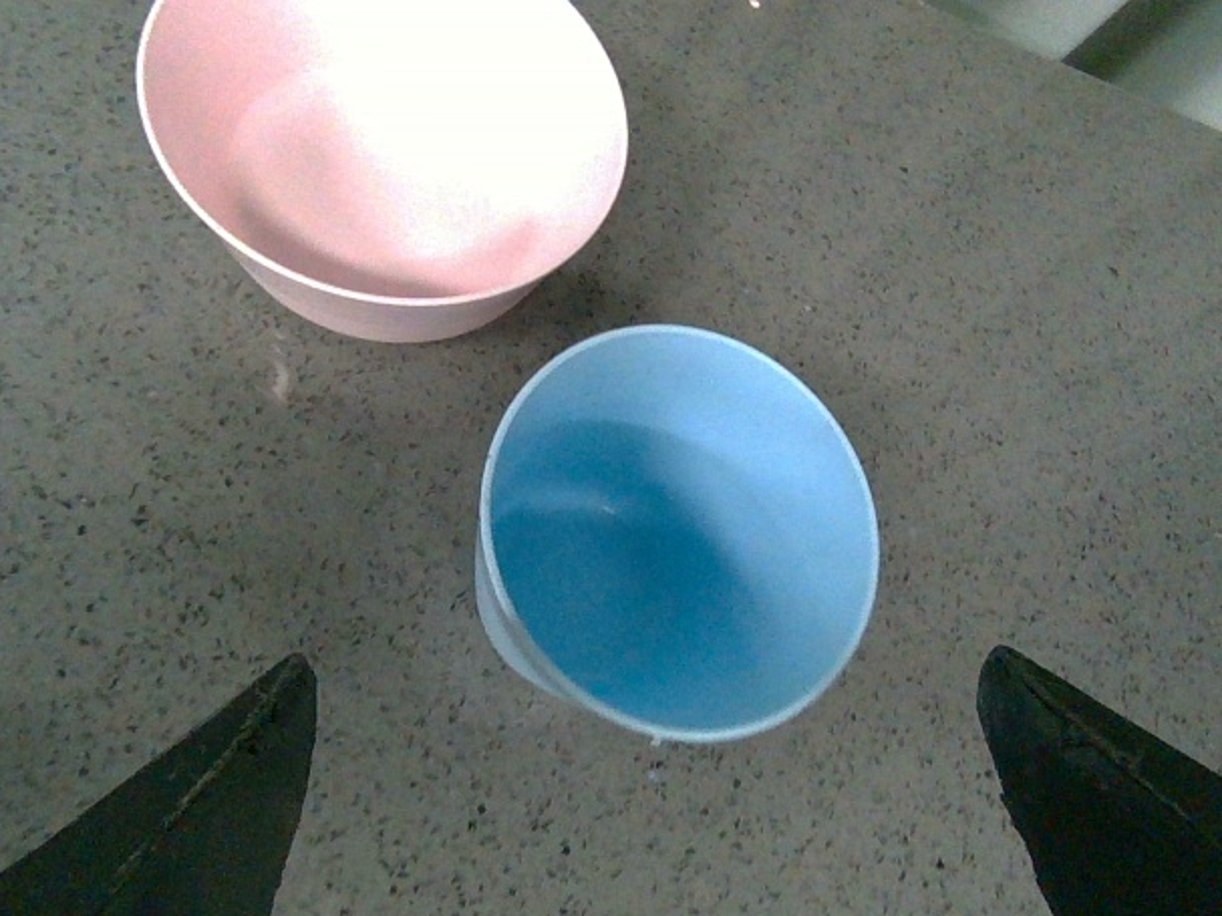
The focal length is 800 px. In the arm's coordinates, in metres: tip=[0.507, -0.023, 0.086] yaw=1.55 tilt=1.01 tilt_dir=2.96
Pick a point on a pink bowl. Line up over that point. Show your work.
Pink bowl: at (397, 160)
Going straight down, the gripper lands at: (573, 719)
Error right in the image ≈ -0.045 m
Error up in the image ≈ 0.173 m
Image right, in the arm's axes = (cos(yaw), sin(yaw)) = (cos(1.55), sin(1.55)) = (0.021, 1.000)
Image up, in the arm's axes = (-sin(yaw), cos(yaw)) = (-1.000, 0.021)
Move = error right × image right + error up × image up = -0.045 × (0.021, 1.000) + 0.173 × (-1.000, 0.021) = (-0.174, -0.041) m
Goal = tip + move = (0.507, -0.023) + (-0.174, -0.041) = (0.333, -0.064) m
Distance to move = √((-0.174)² + (-0.041)²) = 0.179 m
Already lined up (within 0.02 m)? 0.179 ≥ 0.02, so no
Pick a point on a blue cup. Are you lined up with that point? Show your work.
Blue cup: at (679, 548)
Going straight down, the gripper lands at: (573, 719)
Error right in the image ≈ 0.045 m
Error up in the image ≈ 0.059 m
Image right, in the arm's axes = (cos(yaw), sin(yaw)) = (cos(1.55), sin(1.55)) = (0.021, 1.000)
Image up, in the arm's axes = (-sin(yaw), cos(yaw)) = (-1.000, 0.021)
Move = error right × image right + error up × image up = 0.045 × (0.021, 1.000) + 0.059 × (-1.000, 0.021) = (-0.058, 0.046) m
Goal = tip + move = (0.507, -0.023) + (-0.058, 0.046) = (0.449, 0.023) m
Distance to move = √((-0.058)² + 0.046²) = 0.074 m
Lined up (within 0.02 m)? 0.074 ≥ 0.02, so no
